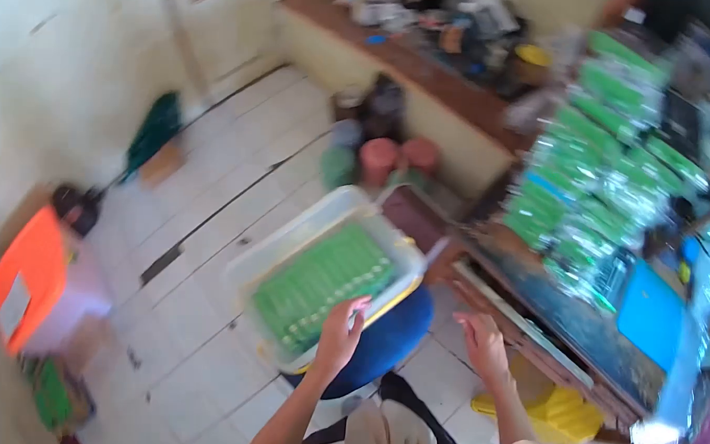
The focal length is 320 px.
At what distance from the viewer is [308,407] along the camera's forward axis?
42.1 cm

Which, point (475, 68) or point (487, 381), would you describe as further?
point (475, 68)

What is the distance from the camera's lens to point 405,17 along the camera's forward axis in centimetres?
75.2

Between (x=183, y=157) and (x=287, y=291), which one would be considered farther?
(x=183, y=157)

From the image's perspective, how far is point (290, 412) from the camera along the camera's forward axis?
0.410 metres

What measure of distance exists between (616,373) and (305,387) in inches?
23.28

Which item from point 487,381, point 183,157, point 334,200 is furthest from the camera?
point 183,157

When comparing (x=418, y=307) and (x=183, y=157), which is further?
(x=183, y=157)

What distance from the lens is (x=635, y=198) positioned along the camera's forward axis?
0.318 meters

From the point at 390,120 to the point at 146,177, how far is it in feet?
4.058

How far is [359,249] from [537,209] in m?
0.406

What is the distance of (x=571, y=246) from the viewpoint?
1.602ft

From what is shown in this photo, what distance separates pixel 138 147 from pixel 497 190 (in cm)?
155.8

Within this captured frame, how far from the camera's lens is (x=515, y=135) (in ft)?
2.221

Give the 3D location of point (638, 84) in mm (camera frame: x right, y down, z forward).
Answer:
(317, -143, 227)

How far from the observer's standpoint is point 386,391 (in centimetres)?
98.9

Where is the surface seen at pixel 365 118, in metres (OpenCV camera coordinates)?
(0.043, -0.475, 1.422)

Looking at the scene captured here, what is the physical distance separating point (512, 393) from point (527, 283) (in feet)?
0.701

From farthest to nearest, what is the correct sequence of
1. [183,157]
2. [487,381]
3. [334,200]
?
[183,157]
[334,200]
[487,381]

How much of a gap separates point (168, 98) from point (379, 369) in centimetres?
151.9

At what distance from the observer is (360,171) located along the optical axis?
4.485 ft

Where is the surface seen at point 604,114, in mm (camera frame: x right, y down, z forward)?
(321, -130, 304)

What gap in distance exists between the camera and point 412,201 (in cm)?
99.7
